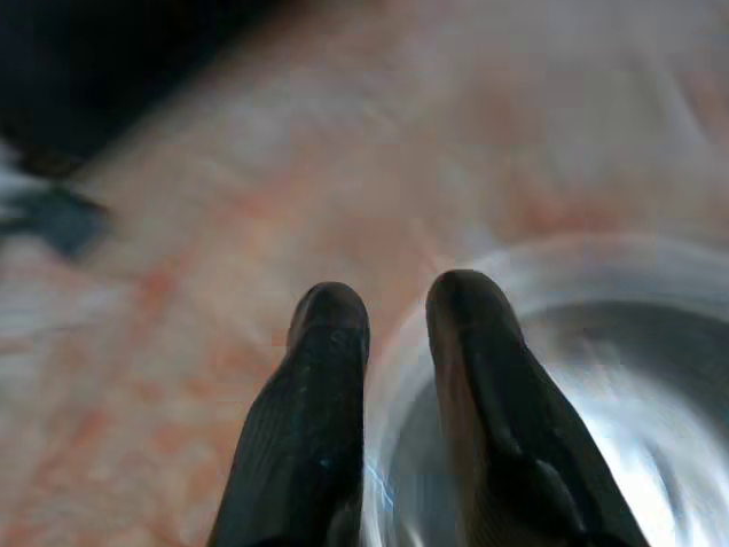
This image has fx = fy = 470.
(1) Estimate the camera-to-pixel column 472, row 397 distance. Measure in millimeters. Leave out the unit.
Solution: 65
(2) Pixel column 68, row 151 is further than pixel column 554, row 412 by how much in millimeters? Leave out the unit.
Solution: 799
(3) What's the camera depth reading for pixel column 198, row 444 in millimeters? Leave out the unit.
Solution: 266
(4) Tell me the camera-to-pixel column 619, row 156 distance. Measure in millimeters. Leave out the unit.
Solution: 242
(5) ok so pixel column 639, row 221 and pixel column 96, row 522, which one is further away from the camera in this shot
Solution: pixel column 96, row 522
